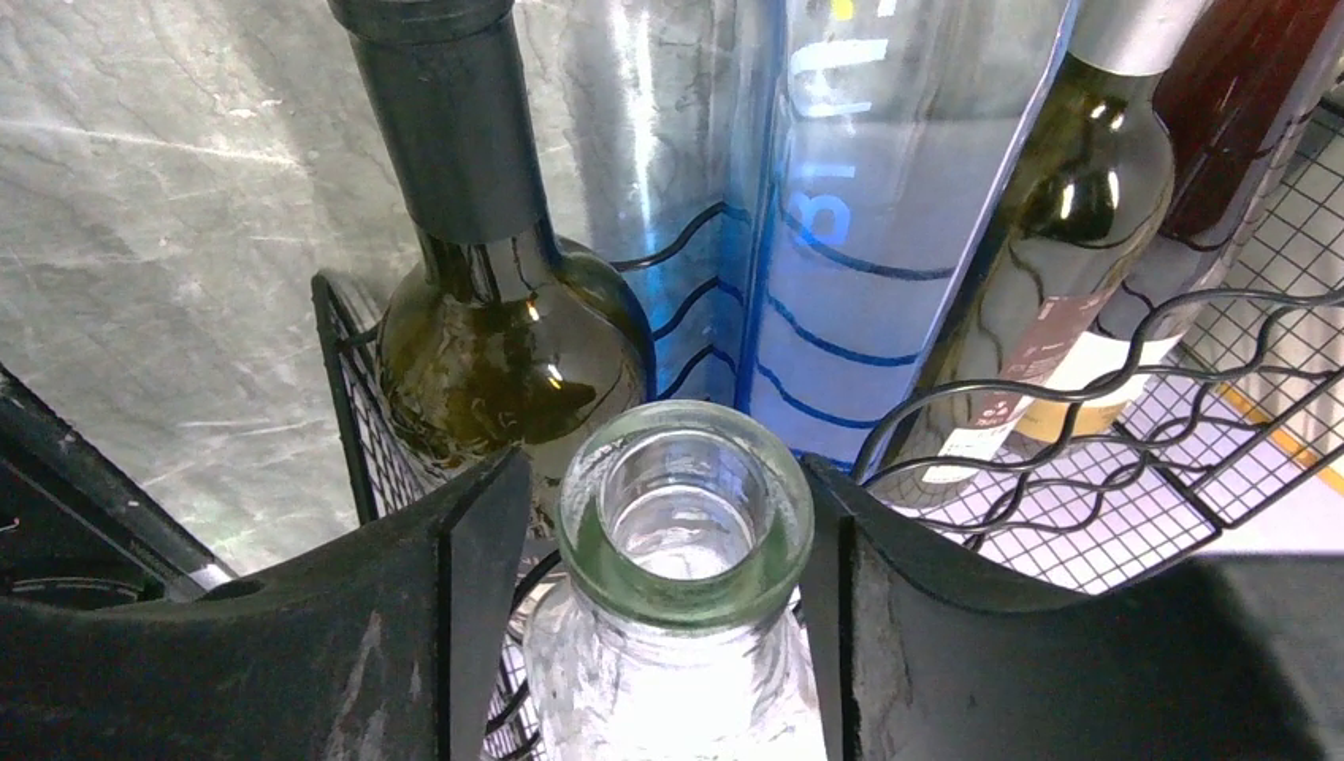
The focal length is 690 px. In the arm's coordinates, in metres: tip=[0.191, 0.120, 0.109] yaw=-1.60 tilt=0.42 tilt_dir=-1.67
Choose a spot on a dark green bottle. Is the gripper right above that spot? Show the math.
Dark green bottle: pixel (484, 317)
Spot straight below the gripper: (601, 346)
Error right in the image ≈ -0.024 m
Error up in the image ≈ 0.016 m
Image right, in the arm's axes = (cos(yaw), sin(yaw)) = (cos(-1.60), sin(-1.60)) = (-0.029, -1.000)
Image up, in the arm's axes = (-sin(yaw), cos(yaw)) = (1.000, -0.029)
Move = error right × image right + error up × image up = -0.024 × (-0.029, -1.000) + 0.016 × (1.000, -0.029) = (0.017, 0.024) m
New position = tip + move = (0.191, 0.120) + (0.017, 0.024) = (0.208, 0.144) m
Length of the move = √(0.017² + 0.024²) = 0.029 m
Lined up (within 0.02 m)? 0.029 ≥ 0.02, so no
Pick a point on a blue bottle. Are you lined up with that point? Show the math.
Blue bottle: pixel (888, 175)
Spot straight below the gripper: (601, 346)
Error right in the image ≈ 0.069 m
Error up in the image ≈ 0.036 m
Image right, in the arm's axes = (cos(yaw), sin(yaw)) = (cos(-1.60), sin(-1.60)) = (-0.029, -1.000)
Image up, in the arm's axes = (-sin(yaw), cos(yaw)) = (1.000, -0.029)
Move = error right × image right + error up × image up = 0.069 × (-0.029, -1.000) + 0.036 × (1.000, -0.029) = (0.034, -0.070) m
New position = tip + move = (0.191, 0.120) + (0.034, -0.070) = (0.225, 0.050) m
Length of the move = √(0.034² + (-0.070)²) = 0.078 m
Lined up (within 0.02 m)? 0.078 ≥ 0.02, so no
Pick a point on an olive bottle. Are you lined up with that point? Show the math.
Olive bottle: pixel (1054, 206)
Spot straight below the gripper: (601, 346)
Error right in the image ≈ 0.148 m
Error up in the image ≈ -0.005 m (measured parallel to the ground, though from here the point appears above the landing spot)
Image right, in the arm's axes = (cos(yaw), sin(yaw)) = (cos(-1.60), sin(-1.60)) = (-0.029, -1.000)
Image up, in the arm's axes = (-sin(yaw), cos(yaw)) = (1.000, -0.029)
Move = error right × image right + error up × image up = 0.148 × (-0.029, -1.000) + (-0.005) × (1.000, -0.029) = (-0.009, -0.148) m
New position = tip + move = (0.191, 0.120) + (-0.009, -0.148) = (0.182, -0.028) m
Length of the move = √((-0.009)² + (-0.148)²) = 0.148 m
Lined up (within 0.02 m)? 0.148 ≥ 0.02, so no
